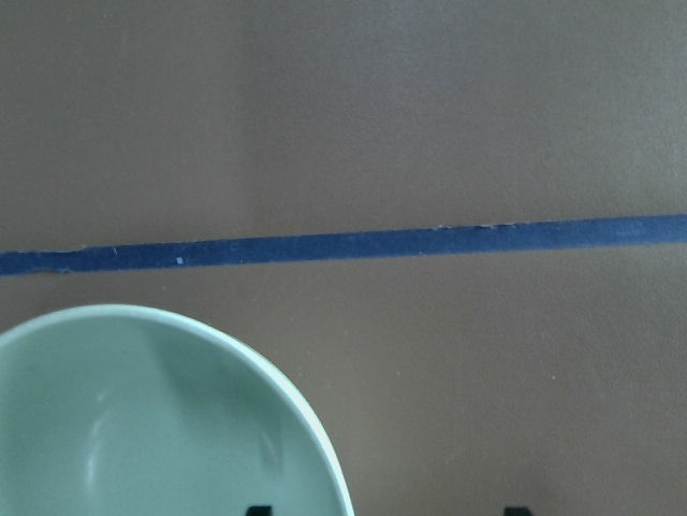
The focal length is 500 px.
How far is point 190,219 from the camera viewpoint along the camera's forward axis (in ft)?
0.636

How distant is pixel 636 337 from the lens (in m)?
0.175

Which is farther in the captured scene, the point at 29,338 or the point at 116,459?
the point at 116,459

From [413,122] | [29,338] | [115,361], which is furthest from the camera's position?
[413,122]

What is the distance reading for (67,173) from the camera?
20.1 cm

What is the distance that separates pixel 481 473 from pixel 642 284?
8.8 centimetres

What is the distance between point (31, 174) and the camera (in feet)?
0.663

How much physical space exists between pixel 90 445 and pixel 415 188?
0.492 feet

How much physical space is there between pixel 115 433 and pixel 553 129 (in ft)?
0.636

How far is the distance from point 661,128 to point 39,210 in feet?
0.790

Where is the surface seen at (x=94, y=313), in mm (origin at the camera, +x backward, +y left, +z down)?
(-148, 75, 17)

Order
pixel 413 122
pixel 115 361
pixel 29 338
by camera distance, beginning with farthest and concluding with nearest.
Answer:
pixel 413 122
pixel 115 361
pixel 29 338

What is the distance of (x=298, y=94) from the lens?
19.3cm

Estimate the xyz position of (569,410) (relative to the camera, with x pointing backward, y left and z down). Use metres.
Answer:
(-0.175, -0.079, 0.054)

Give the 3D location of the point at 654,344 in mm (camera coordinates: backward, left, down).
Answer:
(-174, -109, 31)

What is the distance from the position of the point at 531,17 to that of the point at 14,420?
0.755ft

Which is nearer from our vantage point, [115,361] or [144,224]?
[115,361]

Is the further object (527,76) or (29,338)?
(527,76)

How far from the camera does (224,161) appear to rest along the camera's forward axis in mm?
194

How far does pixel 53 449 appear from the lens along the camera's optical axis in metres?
0.172

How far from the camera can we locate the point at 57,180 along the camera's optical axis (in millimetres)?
201

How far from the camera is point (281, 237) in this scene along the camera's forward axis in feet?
0.623

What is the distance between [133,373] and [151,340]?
0.060ft
